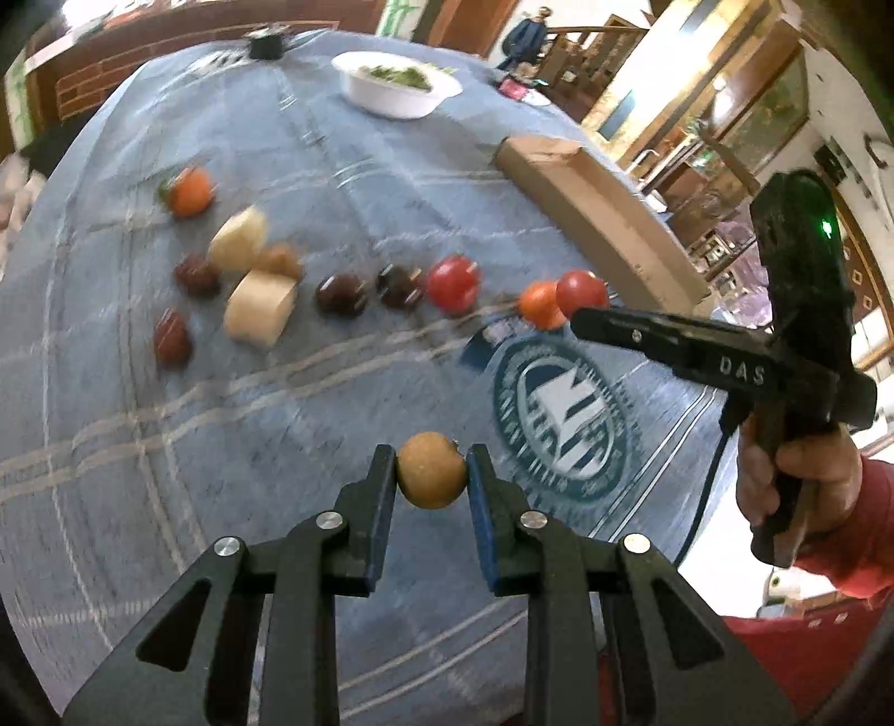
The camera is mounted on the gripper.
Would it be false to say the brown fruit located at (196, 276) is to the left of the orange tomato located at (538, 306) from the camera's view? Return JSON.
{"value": "no"}
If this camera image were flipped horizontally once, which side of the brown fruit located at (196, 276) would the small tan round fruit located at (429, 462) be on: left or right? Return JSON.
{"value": "left"}
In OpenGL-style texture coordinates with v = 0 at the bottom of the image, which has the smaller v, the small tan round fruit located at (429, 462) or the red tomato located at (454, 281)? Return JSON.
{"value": "the small tan round fruit"}
